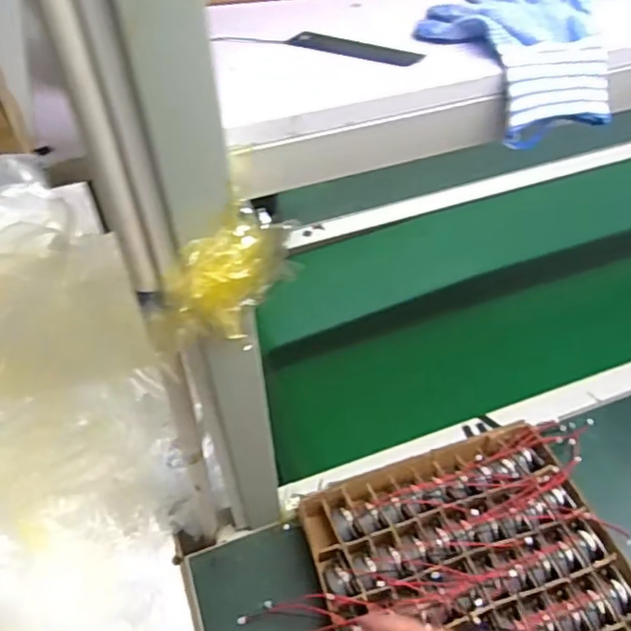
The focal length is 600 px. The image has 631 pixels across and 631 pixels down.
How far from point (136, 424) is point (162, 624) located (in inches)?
8.02

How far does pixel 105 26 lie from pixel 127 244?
0.442 ft

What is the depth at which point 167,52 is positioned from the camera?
0.278 metres

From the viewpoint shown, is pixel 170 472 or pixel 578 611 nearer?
pixel 578 611

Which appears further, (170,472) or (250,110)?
(170,472)

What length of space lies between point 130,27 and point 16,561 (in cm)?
46.8

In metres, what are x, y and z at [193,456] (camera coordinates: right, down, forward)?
(-0.116, 0.134, 0.575)

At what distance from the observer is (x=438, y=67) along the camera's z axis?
0.410 metres

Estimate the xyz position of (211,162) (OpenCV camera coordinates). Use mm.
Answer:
(-57, -84, 330)

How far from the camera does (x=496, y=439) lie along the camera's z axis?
2.384 feet

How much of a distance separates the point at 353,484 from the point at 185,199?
18.14 inches

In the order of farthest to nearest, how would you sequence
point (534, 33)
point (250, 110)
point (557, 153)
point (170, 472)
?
1. point (557, 153)
2. point (170, 472)
3. point (534, 33)
4. point (250, 110)

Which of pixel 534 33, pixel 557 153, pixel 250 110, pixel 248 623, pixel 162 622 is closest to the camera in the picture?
pixel 250 110

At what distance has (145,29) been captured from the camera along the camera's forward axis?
0.266 m

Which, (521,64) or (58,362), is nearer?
(521,64)

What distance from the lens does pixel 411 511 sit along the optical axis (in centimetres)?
67.9

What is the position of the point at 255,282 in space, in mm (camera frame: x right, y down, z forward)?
(-38, -21, 387)

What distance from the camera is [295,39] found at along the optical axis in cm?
44.5

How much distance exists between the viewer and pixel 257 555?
70.9cm

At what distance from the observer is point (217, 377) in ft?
1.575

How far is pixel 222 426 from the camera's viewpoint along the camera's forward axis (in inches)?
20.85

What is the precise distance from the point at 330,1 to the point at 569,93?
0.696ft

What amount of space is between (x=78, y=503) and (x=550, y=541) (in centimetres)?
51.2
